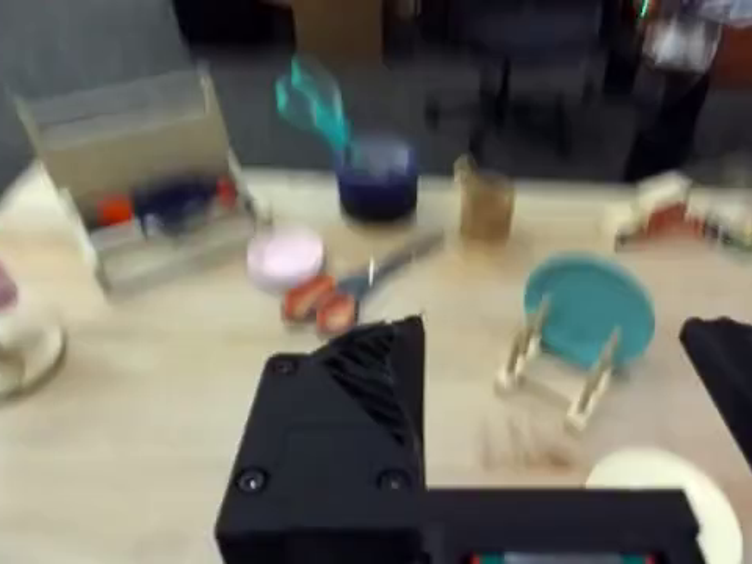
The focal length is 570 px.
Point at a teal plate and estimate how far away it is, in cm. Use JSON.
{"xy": [597, 298], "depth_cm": 48.5}
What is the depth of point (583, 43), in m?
2.119
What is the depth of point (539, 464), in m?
0.460
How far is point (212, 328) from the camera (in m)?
0.549
